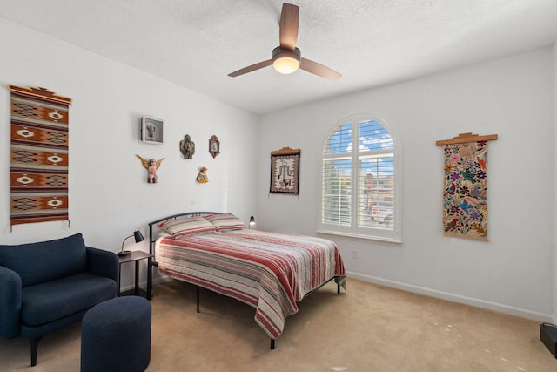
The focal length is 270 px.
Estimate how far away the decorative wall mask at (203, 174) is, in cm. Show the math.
Edge pixels: (203, 166), (203, 183)
Real size: about 28.1 cm
Size in pixels = 183 - 166 = 17 px
Distance = focal length * real size / size in pixels = 270 * 28.1 / 17 = 446.3 cm
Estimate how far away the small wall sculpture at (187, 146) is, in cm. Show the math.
Edge pixels: (187, 134), (187, 159)
Real size: about 39.6 cm
Size in pixels = 159 - 134 = 25 px
Distance = focal length * real size / size in pixels = 270 * 39.6 / 25 = 427.7 cm
